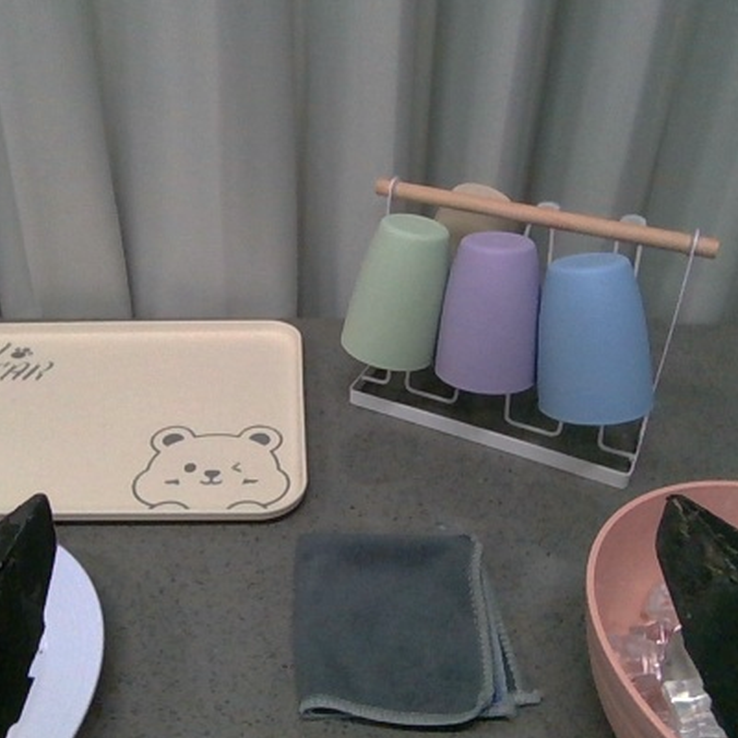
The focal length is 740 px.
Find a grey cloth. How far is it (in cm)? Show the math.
Position in the image: (401, 642)
Edges: (293, 628), (504, 631)
Span in pixels = sqrt((504 - 293)^2 + (631 - 628)^2) = 211 px
True span: about 12.3 cm
Depth = focal length * true span / span in pixels = 740 * 12.3 / 211 = 43.1 cm
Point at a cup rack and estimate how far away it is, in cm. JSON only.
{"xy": [508, 423], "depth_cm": 60.2}
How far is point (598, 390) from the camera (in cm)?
50.9
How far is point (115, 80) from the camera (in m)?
0.670
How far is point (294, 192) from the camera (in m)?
0.729
